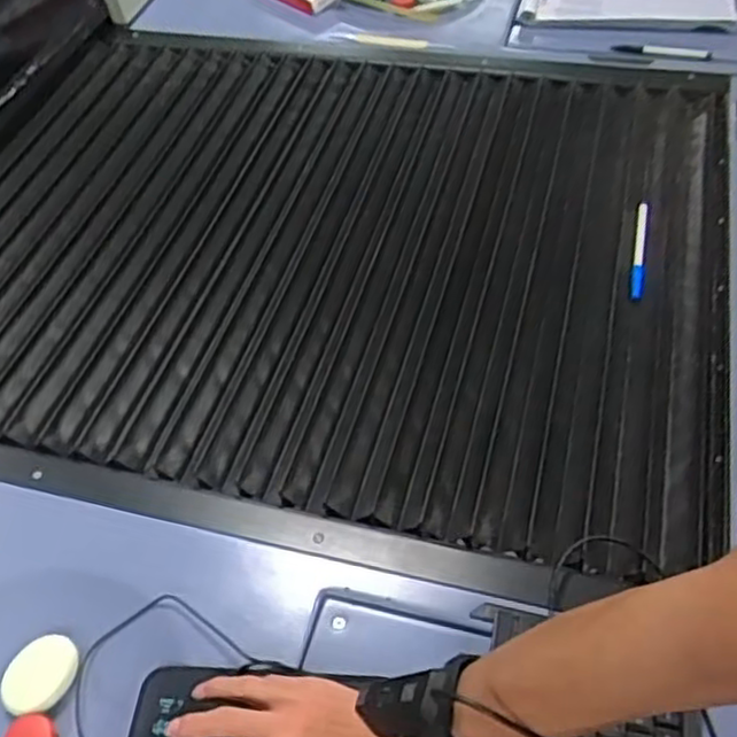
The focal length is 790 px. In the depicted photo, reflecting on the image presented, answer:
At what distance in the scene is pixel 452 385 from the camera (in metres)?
0.791

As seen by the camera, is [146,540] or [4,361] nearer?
[146,540]

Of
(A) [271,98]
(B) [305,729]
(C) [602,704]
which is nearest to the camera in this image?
(C) [602,704]

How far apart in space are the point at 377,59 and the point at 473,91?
6.04 inches

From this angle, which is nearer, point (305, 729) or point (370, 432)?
point (305, 729)

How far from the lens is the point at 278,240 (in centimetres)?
92.6

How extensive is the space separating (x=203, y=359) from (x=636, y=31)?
0.789 metres

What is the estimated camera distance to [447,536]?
67.3cm

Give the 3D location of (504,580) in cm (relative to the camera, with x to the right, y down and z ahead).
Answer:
(11.0, 17.2, 63.8)

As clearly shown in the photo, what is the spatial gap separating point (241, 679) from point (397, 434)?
26.9 centimetres

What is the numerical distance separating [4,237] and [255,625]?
60.1cm

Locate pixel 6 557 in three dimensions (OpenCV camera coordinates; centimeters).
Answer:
(-31.4, 16.4, 68.2)

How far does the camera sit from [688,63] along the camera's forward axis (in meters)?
1.073

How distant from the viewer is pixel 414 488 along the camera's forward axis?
70.3 cm

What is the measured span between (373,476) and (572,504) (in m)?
0.177

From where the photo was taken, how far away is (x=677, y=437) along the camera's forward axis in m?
0.733

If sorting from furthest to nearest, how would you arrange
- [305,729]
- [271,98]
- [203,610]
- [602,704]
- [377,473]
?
[271,98], [377,473], [203,610], [305,729], [602,704]

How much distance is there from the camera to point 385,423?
75.2 cm

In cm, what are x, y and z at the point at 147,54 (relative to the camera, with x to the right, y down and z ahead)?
(-33.5, -47.6, 119.4)

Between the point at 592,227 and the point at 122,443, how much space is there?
1.892 ft

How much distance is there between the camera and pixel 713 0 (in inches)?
48.95

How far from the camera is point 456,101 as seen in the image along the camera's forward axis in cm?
109.5
